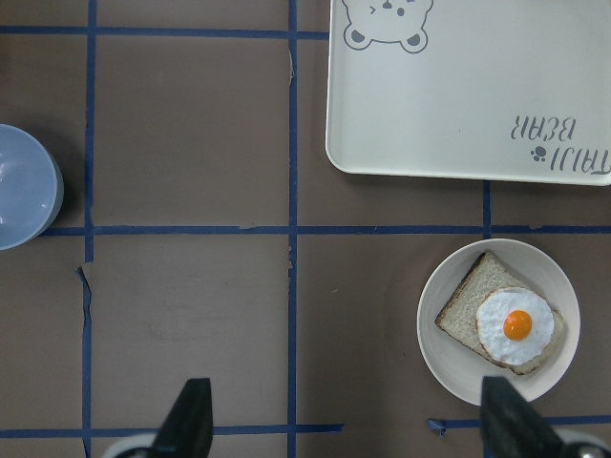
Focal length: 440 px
Question: remaining fingertip advance to the bread? Answer in a sentence.
Answer: Only counting the approach direction, the bread is forward of the fingertip plane by 36.4 cm.

Question: Question for the scene: gripper goes 10 cm ahead in its facing direction — is the plate at pixel (459, 369) still beyond it? Return a boolean.
Answer: true

Question: How far to the side of the end effector does the bread lie? Answer in a sentence.
Answer: The lateral shift required before the jaws line up with the bread is 19.7 cm to the right.

Question: what sideways move puts the gripper in line with the plate at pixel (459, 369)? Answer in a sentence.
Answer: The lateral shift required before the jaws line up with the plate at pixel (459, 369) is 16.7 cm to the right.

